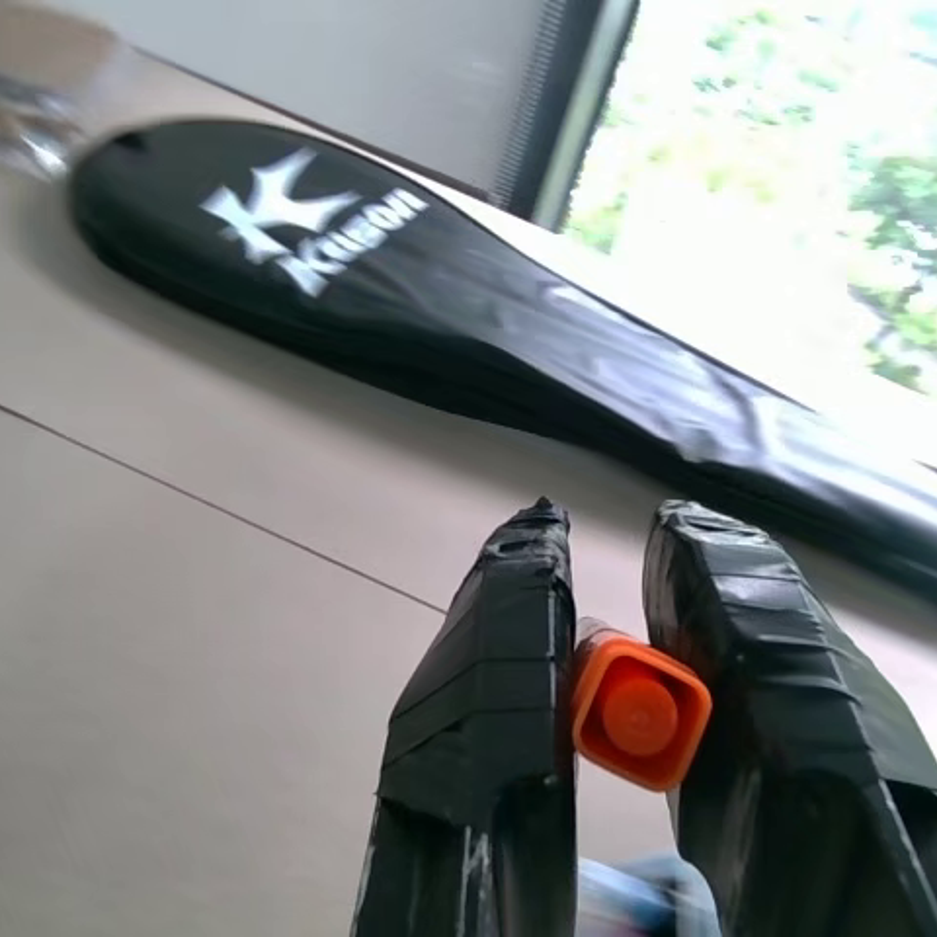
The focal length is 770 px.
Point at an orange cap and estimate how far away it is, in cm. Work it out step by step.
Pixel: (639, 709)
Edges: (572, 682), (699, 741)
Span in the image = sqrt((699 - 572)**2 + (741 - 682)**2) = 140 px
Physical span ~ 1.2 cm
Depth = focal length * physical span / span in the image = 770 * 1.2 / 140 = 6.6 cm
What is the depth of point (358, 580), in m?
0.34
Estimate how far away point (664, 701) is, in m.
0.07
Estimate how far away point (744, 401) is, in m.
0.46
